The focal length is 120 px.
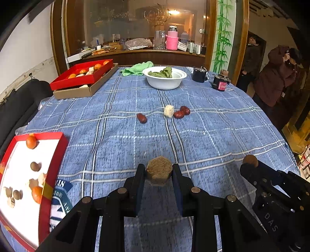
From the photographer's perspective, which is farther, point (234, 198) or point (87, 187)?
point (87, 187)

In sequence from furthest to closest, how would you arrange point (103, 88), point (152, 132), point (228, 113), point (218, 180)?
point (103, 88) > point (228, 113) > point (152, 132) > point (218, 180)

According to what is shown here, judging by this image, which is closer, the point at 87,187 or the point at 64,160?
the point at 87,187

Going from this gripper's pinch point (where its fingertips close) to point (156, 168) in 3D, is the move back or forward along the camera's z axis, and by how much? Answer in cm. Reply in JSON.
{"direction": "back", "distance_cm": 1.9}

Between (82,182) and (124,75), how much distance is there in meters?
0.475

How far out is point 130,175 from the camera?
17.7 cm

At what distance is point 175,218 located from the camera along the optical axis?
5.24 inches

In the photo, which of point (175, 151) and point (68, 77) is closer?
point (175, 151)

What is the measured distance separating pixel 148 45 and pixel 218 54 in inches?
22.93

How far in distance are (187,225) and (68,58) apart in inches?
51.84

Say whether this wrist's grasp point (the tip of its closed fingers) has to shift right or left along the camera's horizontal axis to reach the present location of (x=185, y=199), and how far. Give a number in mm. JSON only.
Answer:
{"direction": "right", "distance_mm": 20}

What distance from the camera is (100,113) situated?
0.283 m

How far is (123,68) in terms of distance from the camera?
0.551 m

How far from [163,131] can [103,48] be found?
38.68 inches

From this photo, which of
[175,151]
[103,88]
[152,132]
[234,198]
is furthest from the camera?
[103,88]

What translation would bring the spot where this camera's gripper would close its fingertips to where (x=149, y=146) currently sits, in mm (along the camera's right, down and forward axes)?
(-11, -18, 86)

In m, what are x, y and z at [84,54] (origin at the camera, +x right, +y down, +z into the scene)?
(-0.615, -0.708, 0.699)

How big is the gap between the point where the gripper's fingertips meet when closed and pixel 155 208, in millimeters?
64

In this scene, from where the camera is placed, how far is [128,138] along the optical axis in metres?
0.228

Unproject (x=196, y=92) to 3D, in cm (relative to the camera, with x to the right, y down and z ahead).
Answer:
(14.3, -15.7, 37.8)

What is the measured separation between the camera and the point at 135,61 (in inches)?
27.75

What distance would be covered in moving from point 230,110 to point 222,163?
0.700 ft

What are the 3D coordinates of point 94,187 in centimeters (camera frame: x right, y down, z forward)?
(-9.7, 7.8, 15.8)

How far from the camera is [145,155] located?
0.204 meters

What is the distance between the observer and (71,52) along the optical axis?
0.711 m

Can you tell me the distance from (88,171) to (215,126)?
0.285 m

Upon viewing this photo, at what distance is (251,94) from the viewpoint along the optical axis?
4.926 ft
